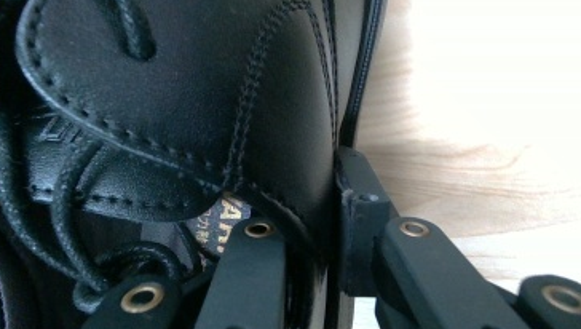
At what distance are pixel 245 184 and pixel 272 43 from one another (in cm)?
3.0

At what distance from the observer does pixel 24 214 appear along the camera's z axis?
7.1 cm

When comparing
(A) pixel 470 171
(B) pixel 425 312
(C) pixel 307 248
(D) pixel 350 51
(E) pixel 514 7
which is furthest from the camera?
(A) pixel 470 171

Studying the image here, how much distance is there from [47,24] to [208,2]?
0.092 ft

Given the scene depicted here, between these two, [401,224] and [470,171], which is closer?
[401,224]

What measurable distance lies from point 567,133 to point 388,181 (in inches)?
3.11

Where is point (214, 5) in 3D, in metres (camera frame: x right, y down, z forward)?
(-0.015, -0.031, 0.067)

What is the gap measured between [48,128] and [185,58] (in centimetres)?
3.5

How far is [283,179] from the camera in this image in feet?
0.24

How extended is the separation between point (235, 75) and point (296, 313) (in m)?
0.05

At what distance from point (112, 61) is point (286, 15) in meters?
0.04

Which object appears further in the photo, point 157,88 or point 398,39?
point 398,39

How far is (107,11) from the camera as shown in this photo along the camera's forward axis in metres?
0.06

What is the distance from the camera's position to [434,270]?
2.41 inches

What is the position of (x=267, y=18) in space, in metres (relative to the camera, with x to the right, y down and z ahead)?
(-0.005, -0.031, 0.072)

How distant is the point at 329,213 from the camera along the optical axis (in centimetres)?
8.7

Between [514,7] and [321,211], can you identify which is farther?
[514,7]

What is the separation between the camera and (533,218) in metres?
0.16

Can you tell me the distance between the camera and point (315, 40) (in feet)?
0.28

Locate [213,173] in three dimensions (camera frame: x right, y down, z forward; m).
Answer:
(-0.014, 0.002, 0.063)

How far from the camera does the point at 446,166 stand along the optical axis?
0.565 feet

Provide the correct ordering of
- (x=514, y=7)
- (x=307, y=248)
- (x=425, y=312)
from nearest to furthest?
(x=425, y=312)
(x=307, y=248)
(x=514, y=7)

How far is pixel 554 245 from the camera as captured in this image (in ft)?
0.52
